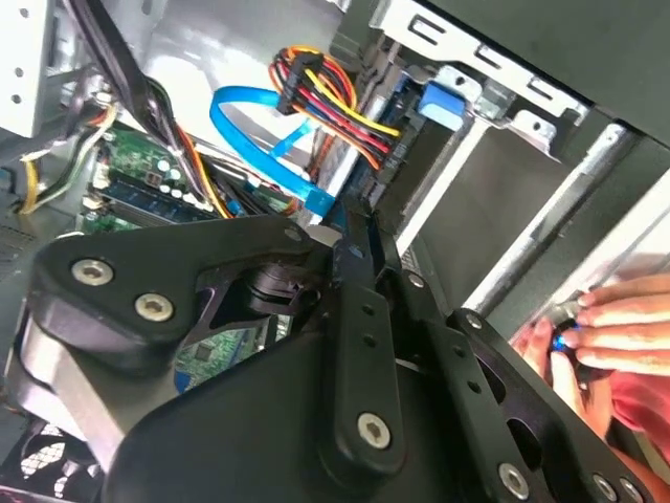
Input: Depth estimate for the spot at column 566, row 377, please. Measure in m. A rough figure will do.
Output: About 0.37m
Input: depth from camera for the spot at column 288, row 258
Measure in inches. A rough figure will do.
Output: About 4in
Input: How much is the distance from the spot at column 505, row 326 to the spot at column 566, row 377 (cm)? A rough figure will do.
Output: About 24cm
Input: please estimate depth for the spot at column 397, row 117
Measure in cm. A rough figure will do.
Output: About 17cm
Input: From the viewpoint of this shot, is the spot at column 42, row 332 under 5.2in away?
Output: Yes
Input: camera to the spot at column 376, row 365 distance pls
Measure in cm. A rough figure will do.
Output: About 8cm
